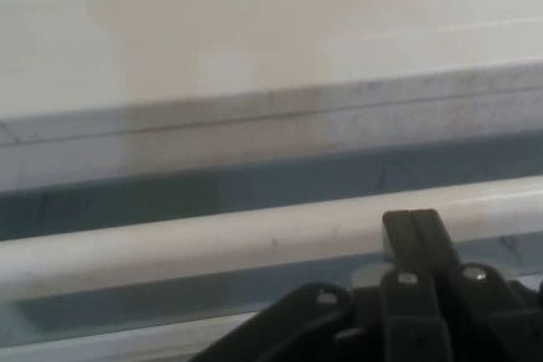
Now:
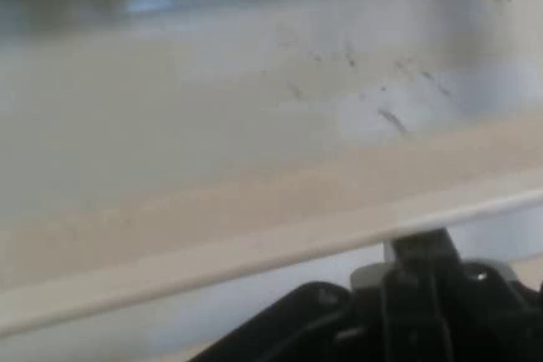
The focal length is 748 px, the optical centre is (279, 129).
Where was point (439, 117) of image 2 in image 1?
out of view
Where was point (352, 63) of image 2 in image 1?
out of view
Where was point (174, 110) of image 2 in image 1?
out of view
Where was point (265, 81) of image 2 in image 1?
out of view
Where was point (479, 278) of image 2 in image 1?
on the gripper
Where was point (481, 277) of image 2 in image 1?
on the gripper
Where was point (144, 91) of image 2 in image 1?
out of view
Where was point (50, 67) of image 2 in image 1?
out of view
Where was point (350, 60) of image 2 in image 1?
out of view
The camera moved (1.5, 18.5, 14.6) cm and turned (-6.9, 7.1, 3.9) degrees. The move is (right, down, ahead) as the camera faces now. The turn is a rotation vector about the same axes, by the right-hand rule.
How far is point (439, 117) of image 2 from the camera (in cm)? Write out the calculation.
Match in image 1: out of view, so can't triangulate
Depth by eye: about 36.2 cm
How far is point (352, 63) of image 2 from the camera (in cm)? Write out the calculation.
Match in image 1: out of view, so can't triangulate
Depth by eye: about 37.1 cm
